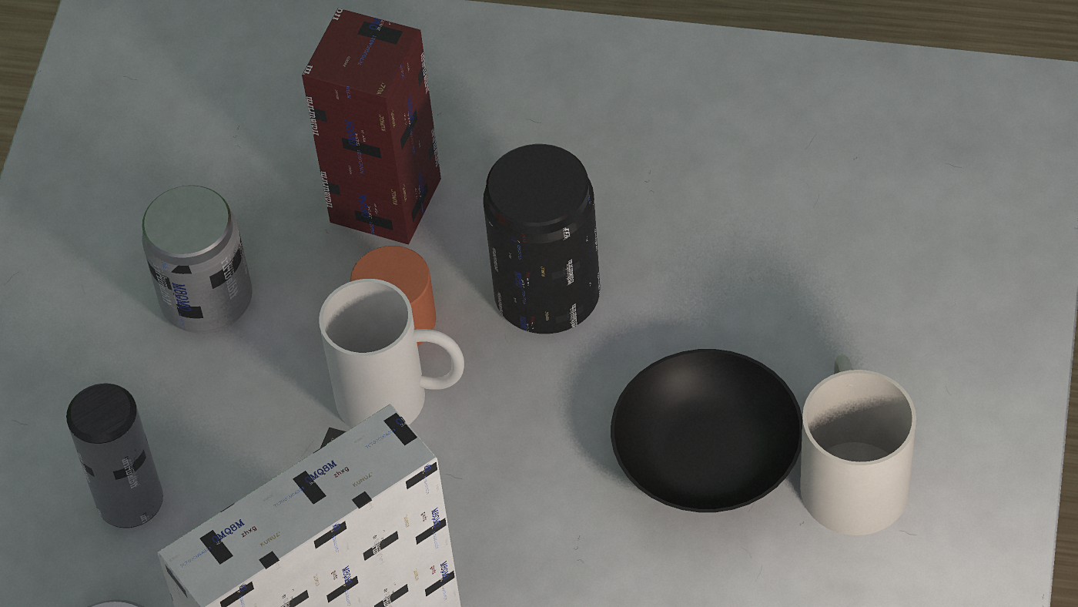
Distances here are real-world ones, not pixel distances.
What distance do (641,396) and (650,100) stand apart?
31.5 cm

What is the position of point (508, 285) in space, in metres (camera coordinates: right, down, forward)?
(-0.024, -0.014, 2.373)

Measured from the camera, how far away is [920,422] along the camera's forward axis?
2.35 m

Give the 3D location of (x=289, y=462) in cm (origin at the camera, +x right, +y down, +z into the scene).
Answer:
(-19.8, 12.6, 236.4)

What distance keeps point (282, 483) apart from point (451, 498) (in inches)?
14.59

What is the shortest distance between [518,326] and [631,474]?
0.600ft

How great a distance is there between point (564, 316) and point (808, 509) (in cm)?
25.5

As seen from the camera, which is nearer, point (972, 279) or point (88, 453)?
point (88, 453)

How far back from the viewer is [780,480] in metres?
2.29

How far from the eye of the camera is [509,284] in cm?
237.1

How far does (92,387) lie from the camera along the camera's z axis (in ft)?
7.39

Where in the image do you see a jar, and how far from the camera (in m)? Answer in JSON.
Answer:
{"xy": [196, 259], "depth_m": 2.353}

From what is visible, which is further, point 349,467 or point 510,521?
point 510,521

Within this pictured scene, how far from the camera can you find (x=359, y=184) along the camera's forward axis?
2430 mm

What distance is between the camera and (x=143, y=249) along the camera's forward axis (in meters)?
2.49

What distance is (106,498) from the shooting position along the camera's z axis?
2.30 m

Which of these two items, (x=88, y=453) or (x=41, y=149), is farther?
(x=41, y=149)

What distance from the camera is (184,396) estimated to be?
7.891 feet
